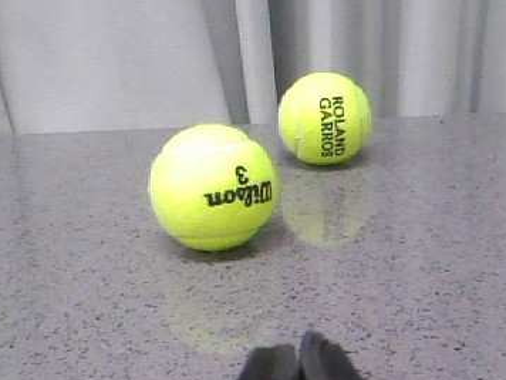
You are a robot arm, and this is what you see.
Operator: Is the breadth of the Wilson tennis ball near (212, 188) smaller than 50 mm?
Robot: no
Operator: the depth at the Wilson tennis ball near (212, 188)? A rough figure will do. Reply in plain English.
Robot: From the viewpoint of this photo, the Wilson tennis ball near (212, 188) is 0.35 m away.
